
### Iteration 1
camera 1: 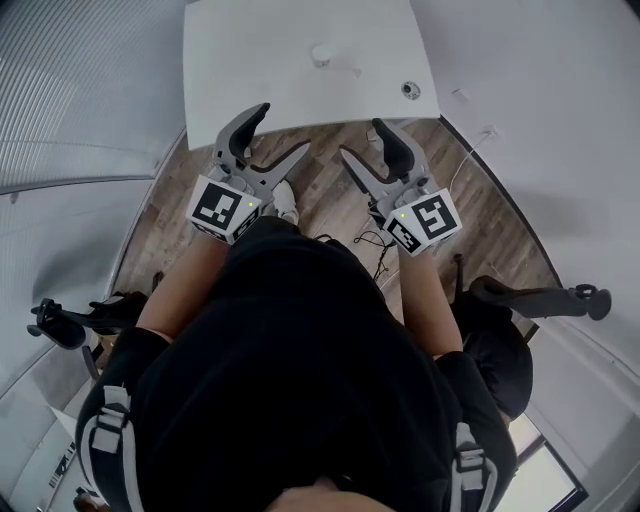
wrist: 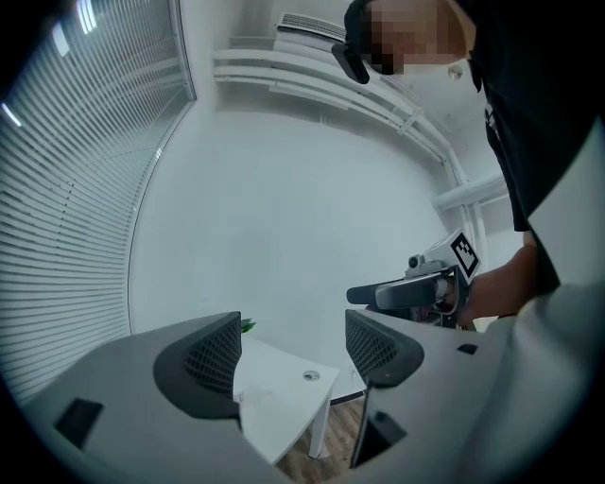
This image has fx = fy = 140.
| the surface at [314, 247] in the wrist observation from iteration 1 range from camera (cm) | 95.7 |
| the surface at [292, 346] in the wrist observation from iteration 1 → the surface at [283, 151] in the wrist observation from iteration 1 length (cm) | 142.7 |

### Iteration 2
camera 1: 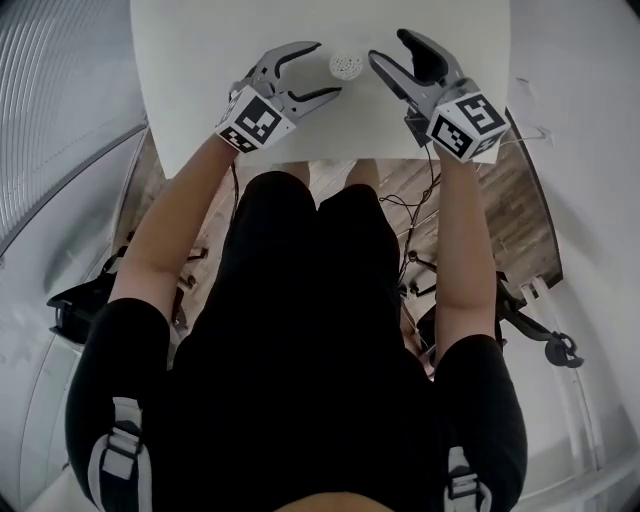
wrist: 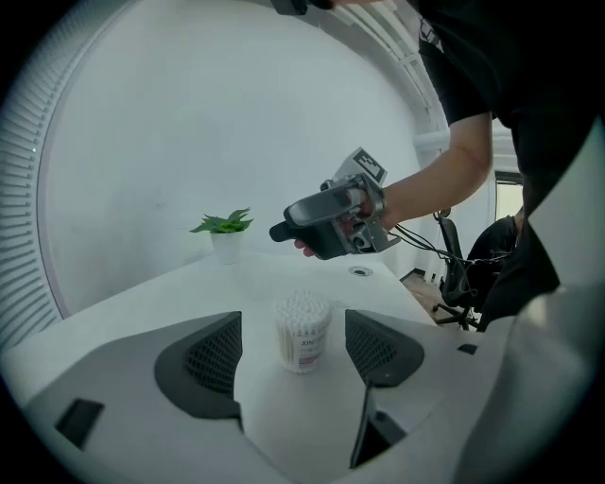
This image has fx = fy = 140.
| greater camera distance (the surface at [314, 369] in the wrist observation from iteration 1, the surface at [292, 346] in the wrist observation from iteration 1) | surface at [292, 346] in the wrist observation from iteration 1 |
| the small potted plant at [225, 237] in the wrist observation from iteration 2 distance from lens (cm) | 38.1 |
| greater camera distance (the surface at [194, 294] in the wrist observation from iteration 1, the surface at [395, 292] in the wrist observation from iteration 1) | surface at [194, 294] in the wrist observation from iteration 1 |
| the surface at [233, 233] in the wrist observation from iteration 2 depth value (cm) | 38.8 |
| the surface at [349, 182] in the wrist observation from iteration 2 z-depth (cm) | 18.9 |
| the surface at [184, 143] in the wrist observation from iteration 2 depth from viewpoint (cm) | 38.6 |
